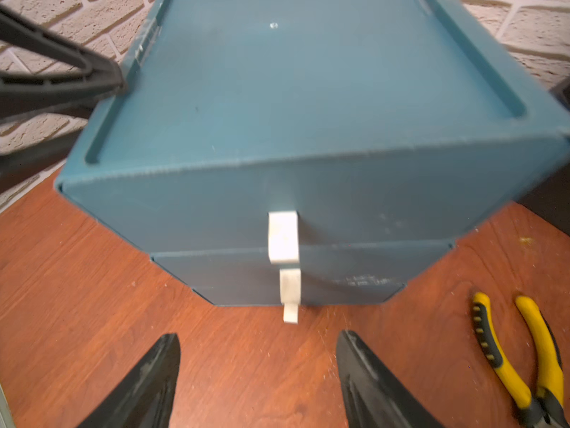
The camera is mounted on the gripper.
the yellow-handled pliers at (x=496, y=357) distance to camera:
0.234 m
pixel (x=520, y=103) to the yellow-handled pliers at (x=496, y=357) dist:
0.234 m
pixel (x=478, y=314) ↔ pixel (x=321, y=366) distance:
0.159 m
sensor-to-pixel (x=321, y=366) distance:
0.245 m
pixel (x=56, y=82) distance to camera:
0.091 m
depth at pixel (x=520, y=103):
0.092 m
